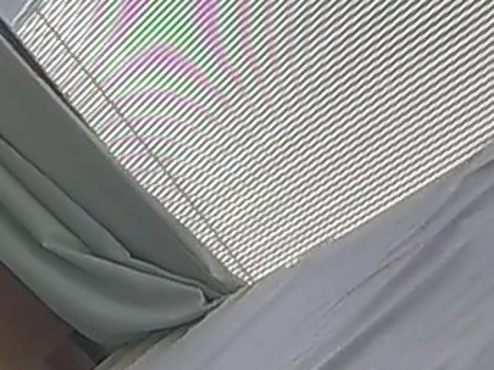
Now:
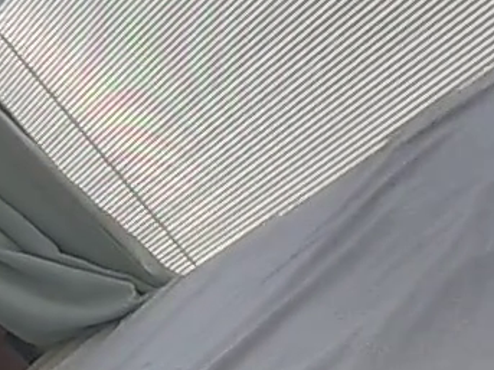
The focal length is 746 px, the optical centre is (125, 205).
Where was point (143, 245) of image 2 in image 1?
[208, 250]
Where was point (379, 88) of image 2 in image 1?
[449, 111]
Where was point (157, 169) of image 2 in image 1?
[229, 179]
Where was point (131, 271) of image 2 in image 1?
[199, 277]
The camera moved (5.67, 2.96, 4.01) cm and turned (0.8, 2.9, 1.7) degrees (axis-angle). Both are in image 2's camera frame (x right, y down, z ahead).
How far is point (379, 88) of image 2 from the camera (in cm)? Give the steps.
Match in image 1: (449, 111)
Lens distortion: too large to triangulate
Estimated depth ≈ 103.1 cm
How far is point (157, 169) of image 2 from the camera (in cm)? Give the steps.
Match in image 1: (229, 179)
Lens distortion: small
Corrected for the turn = (229, 179) rotated by (-0.8, -2.9, -1.7) degrees = (190, 187)
Shift in x = 190 - 157 = 33 px
Pixels from centre = 190 - 125 = 65 px
Depth = (focal length * move right - pixels from centre * move ahead) / shift = (746 * 5.67 - 65 * 4.01) / 33 = (4229.82 - 260.65) / 33 = 3969.17 / 33 = 120.3 cm
